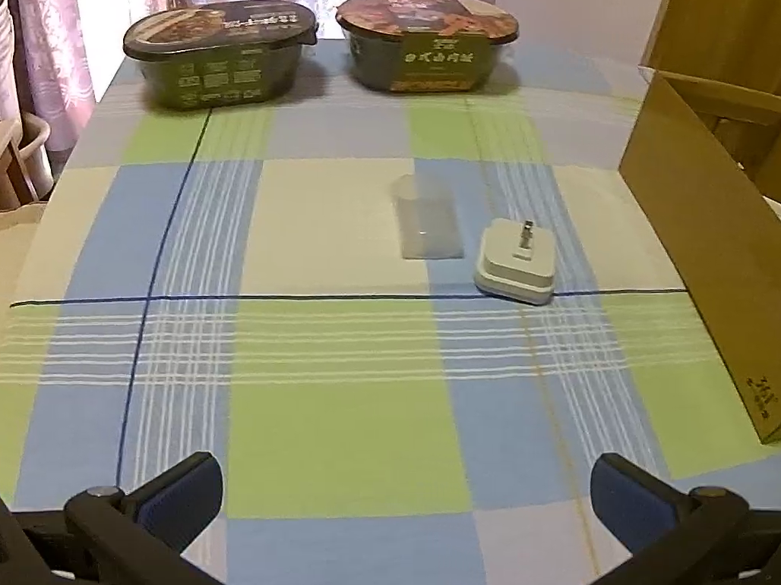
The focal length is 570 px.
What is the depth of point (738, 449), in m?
0.372
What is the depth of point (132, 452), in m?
0.325
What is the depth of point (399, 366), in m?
0.392
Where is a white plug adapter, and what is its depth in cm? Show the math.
Position in the image: (516, 272)
Endpoints: (510, 299), (526, 220)
Size in pixels = sqrt((526 - 510)^2 + (299 - 220)^2) = 81 px
Physical size: about 6.3 cm
Distance = focal length * physical size / size in pixels = 570 * 6.3 / 81 = 44.3 cm
